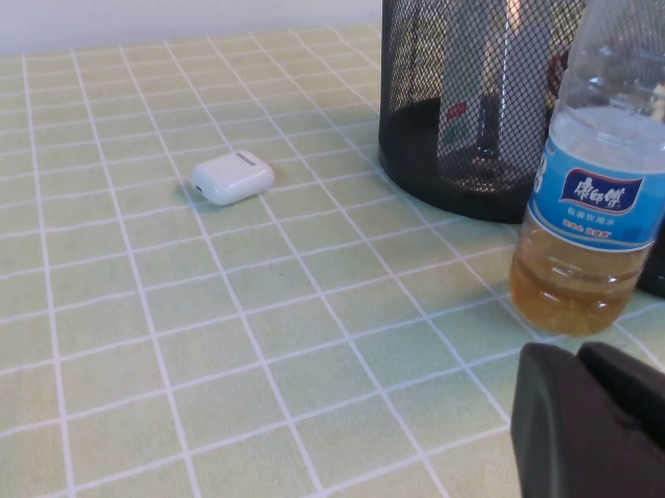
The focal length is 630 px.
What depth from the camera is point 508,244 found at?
416mm

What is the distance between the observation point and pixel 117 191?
0.455 meters

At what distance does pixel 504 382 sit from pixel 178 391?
16.4 cm

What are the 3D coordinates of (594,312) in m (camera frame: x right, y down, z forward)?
(0.139, 0.029, 0.330)

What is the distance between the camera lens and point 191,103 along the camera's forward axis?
22.75 inches

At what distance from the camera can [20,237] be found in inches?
16.07

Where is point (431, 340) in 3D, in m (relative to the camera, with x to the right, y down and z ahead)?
(0.056, 0.046, 0.343)

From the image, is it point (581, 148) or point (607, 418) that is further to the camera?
point (581, 148)

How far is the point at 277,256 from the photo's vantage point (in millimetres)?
399

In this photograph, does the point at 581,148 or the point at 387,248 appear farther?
the point at 387,248

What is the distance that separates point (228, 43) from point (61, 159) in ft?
0.954

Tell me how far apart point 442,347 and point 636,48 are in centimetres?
17.0

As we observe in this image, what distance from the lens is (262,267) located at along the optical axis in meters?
0.390

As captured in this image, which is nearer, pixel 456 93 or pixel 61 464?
pixel 61 464

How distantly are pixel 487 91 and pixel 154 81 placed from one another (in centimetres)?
35.2

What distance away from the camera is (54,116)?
54.9cm

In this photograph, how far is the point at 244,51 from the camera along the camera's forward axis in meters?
0.690

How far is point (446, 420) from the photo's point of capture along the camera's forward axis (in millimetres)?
301

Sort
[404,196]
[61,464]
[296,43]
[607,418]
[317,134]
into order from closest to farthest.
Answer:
[607,418] → [61,464] → [404,196] → [317,134] → [296,43]

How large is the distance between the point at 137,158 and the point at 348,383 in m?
0.277

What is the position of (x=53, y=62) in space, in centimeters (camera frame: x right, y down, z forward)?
(-28.1, -20.0, 64.7)

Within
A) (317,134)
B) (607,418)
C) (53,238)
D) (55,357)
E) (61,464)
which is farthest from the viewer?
(317,134)

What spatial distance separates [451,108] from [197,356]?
233 millimetres
